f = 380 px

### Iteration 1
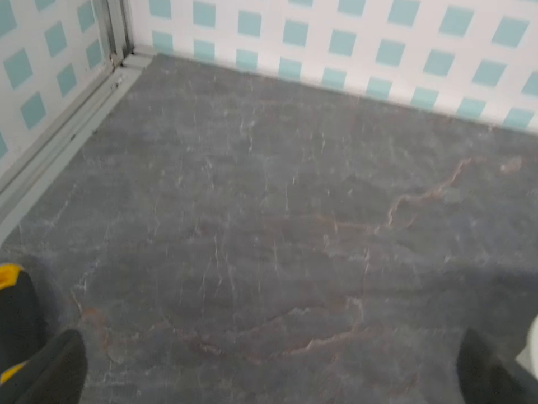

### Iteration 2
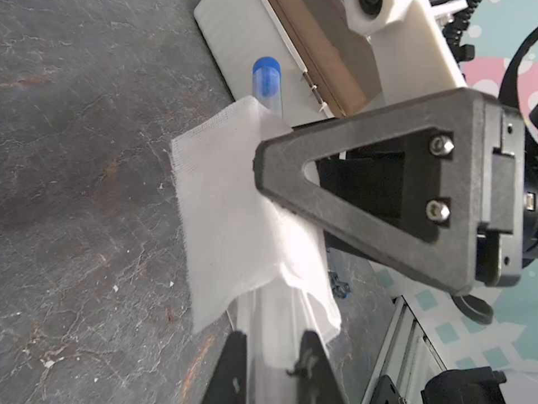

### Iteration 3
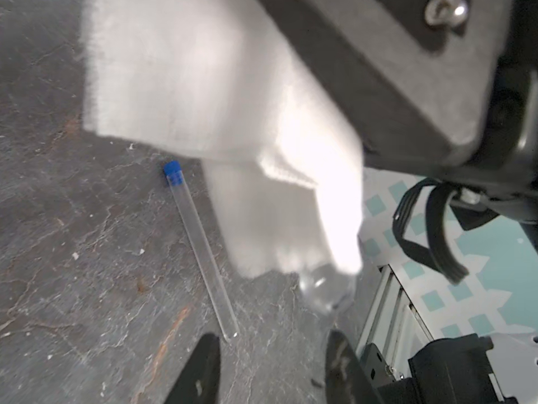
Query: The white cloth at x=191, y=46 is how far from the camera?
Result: 6.3 centimeters
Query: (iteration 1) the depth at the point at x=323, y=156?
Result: 37.6 centimeters
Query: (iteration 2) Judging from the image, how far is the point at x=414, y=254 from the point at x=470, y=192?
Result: 2.6 centimeters
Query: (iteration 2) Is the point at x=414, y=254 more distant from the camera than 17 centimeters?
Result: Nope
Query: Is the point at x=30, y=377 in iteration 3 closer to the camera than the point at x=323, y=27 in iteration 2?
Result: Yep
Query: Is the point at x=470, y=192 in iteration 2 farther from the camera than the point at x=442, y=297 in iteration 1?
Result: Nope
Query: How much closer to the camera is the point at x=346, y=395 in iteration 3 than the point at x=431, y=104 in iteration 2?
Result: 4.1 centimeters
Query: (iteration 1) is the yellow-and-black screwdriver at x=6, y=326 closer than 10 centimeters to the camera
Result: Nope
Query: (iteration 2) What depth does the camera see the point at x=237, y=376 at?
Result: 8.3 centimeters
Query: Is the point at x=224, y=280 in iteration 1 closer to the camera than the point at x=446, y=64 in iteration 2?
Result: Nope
